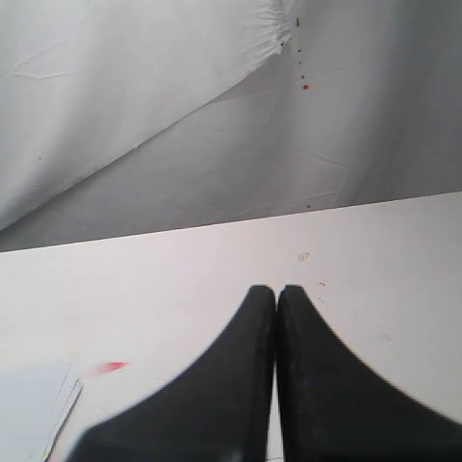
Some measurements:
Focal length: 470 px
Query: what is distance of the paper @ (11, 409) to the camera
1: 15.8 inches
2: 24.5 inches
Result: 1: 15.8 inches
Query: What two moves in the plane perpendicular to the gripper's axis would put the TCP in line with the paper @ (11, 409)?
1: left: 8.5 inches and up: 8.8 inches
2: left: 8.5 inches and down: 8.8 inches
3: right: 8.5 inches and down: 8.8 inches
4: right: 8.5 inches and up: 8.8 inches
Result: 2: left: 8.5 inches and down: 8.8 inches
